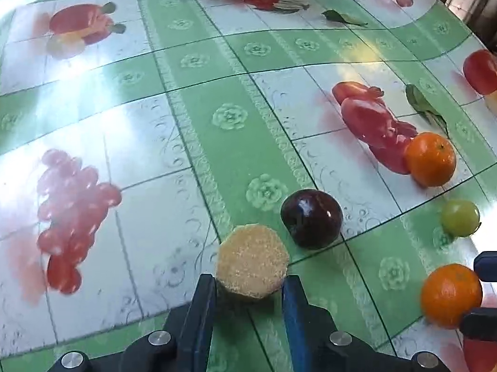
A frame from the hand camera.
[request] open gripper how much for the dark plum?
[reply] 2.7 centimeters.
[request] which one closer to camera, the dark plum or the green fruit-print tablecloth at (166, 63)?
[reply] The dark plum.
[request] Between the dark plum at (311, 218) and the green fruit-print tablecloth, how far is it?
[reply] 16.1 centimeters.
